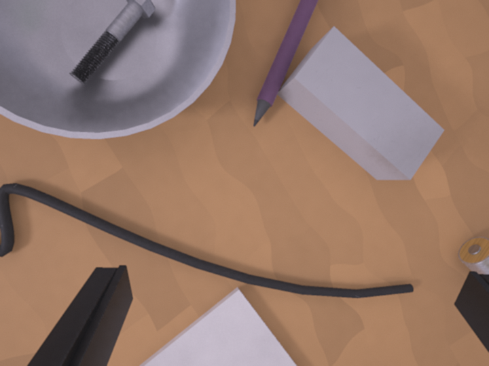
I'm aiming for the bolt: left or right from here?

The bolt is positioned to the gripper's left.

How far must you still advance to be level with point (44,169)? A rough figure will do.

Measured along the approach axis, the fingertips are short of point (44,169) by 103 mm.

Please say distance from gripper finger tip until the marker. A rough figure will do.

The marker is located 163 mm from the end effector's fingertips.

